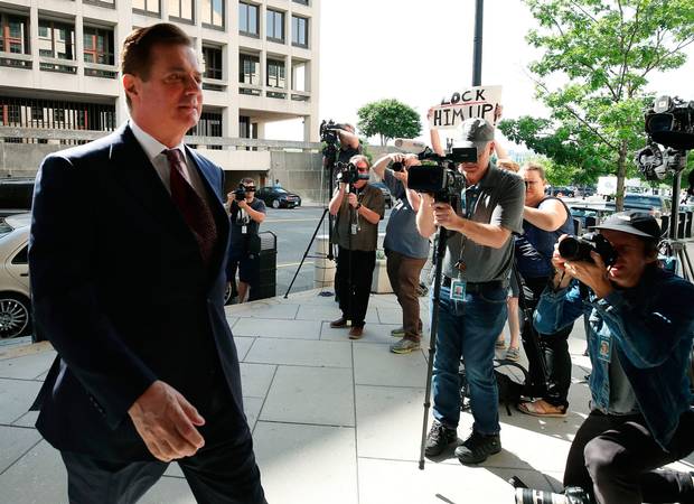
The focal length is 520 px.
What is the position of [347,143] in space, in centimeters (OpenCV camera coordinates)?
(1, -132, 632)

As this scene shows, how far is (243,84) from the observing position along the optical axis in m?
36.6

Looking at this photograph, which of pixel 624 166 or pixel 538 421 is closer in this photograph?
pixel 538 421

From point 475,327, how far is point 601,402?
871 mm

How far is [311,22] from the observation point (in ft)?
132

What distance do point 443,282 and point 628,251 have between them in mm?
1298

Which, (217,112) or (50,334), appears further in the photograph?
(217,112)

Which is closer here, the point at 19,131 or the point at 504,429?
the point at 504,429

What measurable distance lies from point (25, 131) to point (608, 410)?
3052 centimetres

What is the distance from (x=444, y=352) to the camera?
3.32 m

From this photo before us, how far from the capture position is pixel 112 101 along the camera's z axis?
3262 cm

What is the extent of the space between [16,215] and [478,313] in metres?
6.95

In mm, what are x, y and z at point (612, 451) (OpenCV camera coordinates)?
(1135, 853, 2209)

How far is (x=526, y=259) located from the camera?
4.21 metres

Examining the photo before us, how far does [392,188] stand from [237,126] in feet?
108

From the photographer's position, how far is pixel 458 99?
221 inches

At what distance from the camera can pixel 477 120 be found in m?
3.20

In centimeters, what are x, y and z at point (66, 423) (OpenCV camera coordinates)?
(-81, 50, 150)

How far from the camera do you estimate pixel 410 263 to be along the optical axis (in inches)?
216

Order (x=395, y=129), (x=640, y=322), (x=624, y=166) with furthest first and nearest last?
(x=395, y=129), (x=624, y=166), (x=640, y=322)

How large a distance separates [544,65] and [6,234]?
9108mm

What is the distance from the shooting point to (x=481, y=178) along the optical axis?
3201 mm

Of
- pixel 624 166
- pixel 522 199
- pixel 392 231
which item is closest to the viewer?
pixel 522 199
